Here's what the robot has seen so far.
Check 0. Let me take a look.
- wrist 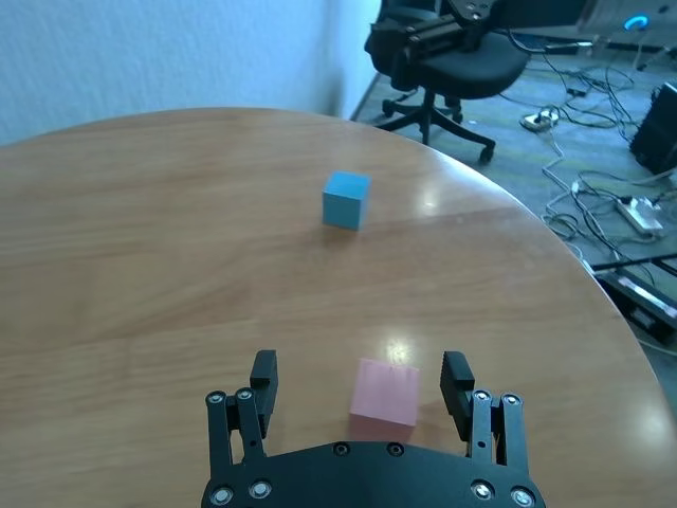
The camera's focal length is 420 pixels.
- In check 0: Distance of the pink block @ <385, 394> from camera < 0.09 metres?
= nope
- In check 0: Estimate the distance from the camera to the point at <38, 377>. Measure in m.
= 0.230
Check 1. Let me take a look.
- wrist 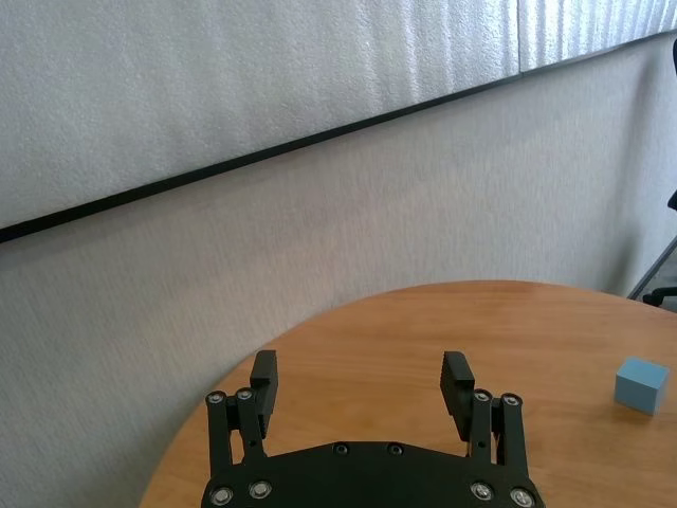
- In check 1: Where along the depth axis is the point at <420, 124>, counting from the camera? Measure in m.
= 0.680
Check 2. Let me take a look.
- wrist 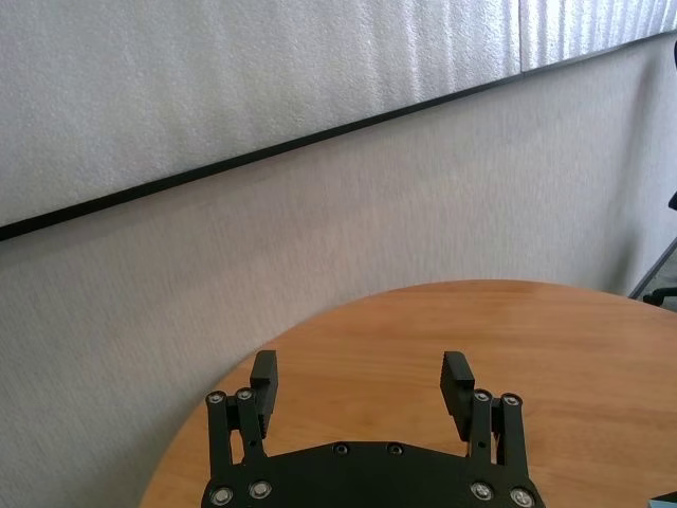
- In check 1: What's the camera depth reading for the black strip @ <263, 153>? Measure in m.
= 0.477
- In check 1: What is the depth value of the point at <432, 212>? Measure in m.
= 0.746
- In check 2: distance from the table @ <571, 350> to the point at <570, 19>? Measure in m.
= 0.795
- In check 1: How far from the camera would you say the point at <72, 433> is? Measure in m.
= 0.428
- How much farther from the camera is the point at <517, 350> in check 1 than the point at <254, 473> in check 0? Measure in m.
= 0.352
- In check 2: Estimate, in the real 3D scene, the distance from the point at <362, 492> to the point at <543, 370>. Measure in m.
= 0.383
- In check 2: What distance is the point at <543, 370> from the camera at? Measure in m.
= 0.418
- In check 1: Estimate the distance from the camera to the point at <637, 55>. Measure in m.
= 1.229
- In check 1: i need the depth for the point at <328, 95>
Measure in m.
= 0.526
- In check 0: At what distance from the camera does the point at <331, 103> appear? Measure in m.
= 1.639
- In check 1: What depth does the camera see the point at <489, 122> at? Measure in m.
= 0.806
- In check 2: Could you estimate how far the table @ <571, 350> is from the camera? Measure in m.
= 0.435
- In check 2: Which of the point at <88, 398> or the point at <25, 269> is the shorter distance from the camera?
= point at <25, 269>
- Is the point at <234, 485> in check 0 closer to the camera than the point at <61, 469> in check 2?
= yep
